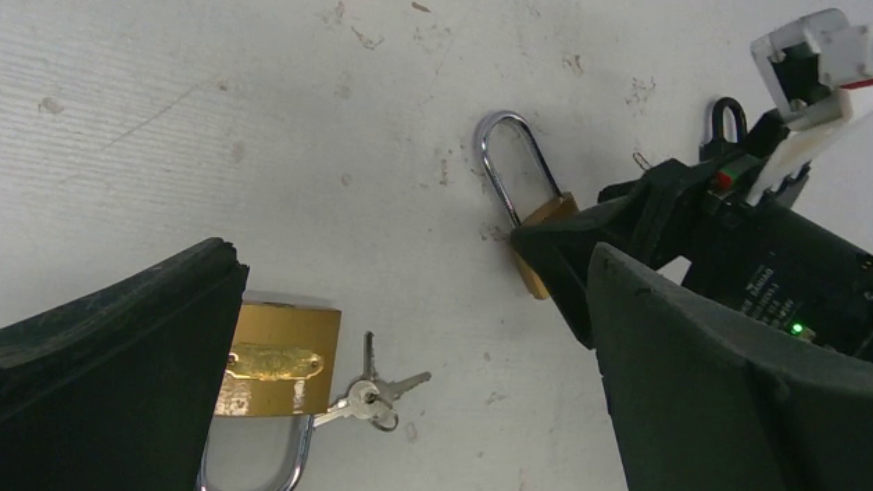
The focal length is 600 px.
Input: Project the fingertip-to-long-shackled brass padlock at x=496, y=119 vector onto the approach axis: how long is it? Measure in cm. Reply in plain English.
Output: The forward distance from the fingertips along the gripper's pointing direction to the long-shackled brass padlock at x=496, y=119 is 18.2 centimeters.
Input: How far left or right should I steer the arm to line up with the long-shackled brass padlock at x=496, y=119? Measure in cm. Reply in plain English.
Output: Measured left/right from the fingertips, the long-shackled brass padlock at x=496, y=119 sits 4.4 centimeters right.
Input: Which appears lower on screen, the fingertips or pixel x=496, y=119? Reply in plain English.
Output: The fingertips are lower in the image.
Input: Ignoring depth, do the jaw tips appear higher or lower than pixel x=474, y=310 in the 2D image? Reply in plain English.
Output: In the 2D image, the jaw tips appear higher than pixel x=474, y=310.
